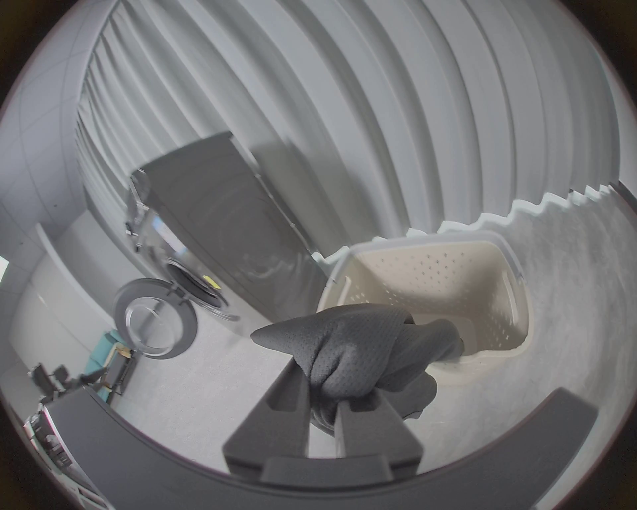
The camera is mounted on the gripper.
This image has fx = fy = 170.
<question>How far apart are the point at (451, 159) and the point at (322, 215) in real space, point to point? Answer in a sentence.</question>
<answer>A string stretched from the point at (451, 159) to the point at (322, 215) would measure 66.1 cm.</answer>
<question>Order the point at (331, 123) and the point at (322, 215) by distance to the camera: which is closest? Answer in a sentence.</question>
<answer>Comparing the point at (331, 123) with the point at (322, 215), the nearer to the camera is the point at (331, 123).</answer>
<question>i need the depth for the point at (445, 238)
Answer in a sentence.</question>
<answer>The point at (445, 238) is at a depth of 33.1 cm.</answer>
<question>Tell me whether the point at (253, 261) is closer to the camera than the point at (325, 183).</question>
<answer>yes</answer>
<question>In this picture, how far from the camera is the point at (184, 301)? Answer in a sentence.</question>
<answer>The point at (184, 301) lies at roughly 69.5 cm from the camera.</answer>
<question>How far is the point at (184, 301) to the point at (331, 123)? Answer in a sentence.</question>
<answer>A string stretched from the point at (184, 301) to the point at (331, 123) would measure 104.7 cm.</answer>
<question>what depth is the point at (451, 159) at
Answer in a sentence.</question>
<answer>The point at (451, 159) lies at roughly 54.3 cm from the camera.</answer>
